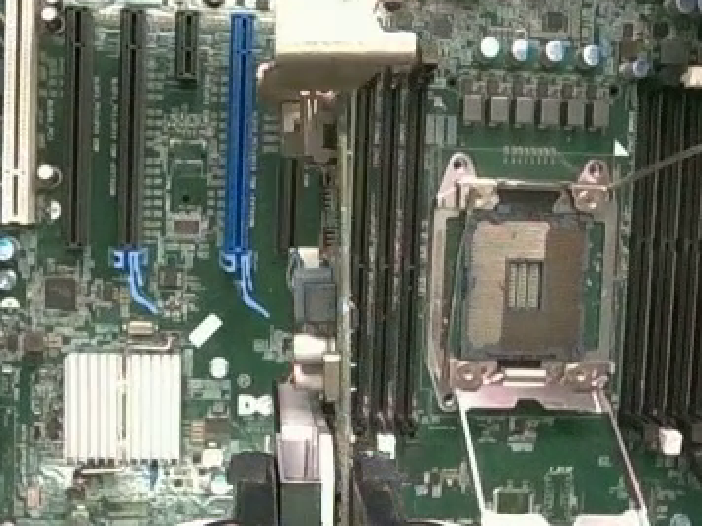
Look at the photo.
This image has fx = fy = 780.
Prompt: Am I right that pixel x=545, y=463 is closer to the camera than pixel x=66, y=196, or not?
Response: No

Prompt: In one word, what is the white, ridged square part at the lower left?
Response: Heatsink

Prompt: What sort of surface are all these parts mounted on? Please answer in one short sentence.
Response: They are mounted on a green circuit board.

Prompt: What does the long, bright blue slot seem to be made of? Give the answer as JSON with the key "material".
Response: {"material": "plastic"}

